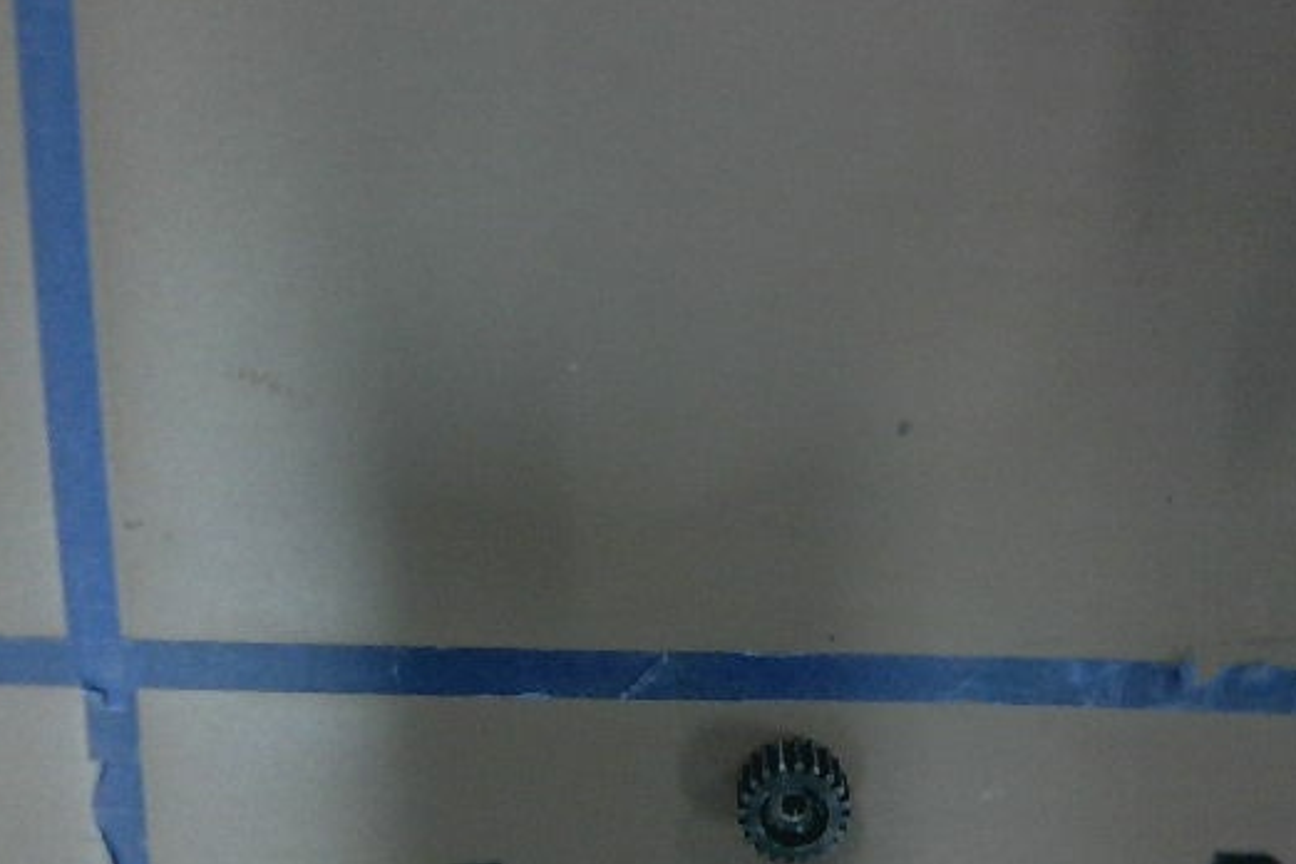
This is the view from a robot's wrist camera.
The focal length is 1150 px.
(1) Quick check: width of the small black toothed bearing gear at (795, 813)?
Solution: I'd say 2.1 centimetres.
